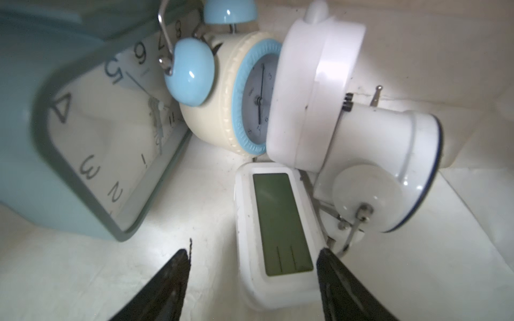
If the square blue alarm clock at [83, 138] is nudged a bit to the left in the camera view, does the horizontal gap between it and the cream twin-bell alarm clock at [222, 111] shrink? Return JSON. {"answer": "no"}
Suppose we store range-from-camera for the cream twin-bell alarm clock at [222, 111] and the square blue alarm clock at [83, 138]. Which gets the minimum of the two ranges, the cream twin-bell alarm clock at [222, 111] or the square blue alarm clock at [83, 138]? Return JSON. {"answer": "the square blue alarm clock"}
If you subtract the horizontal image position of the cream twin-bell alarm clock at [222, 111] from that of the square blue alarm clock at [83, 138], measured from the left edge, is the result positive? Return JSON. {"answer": "no"}
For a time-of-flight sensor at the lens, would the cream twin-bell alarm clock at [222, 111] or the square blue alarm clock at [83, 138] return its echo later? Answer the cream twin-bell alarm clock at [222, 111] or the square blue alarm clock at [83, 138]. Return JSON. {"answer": "the cream twin-bell alarm clock"}
